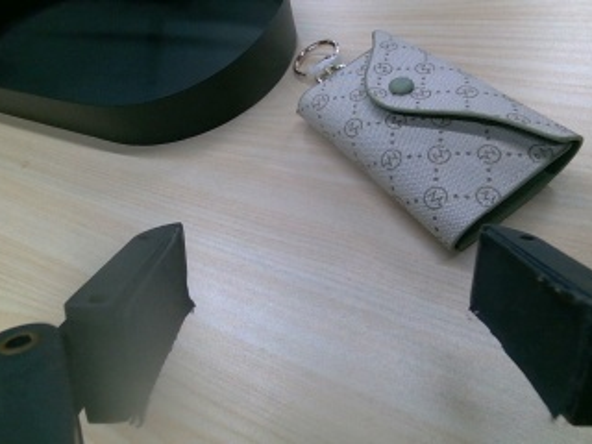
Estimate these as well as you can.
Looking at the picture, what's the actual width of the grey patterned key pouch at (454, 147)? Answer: about 2.4 in
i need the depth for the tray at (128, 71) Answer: about 10.6 in
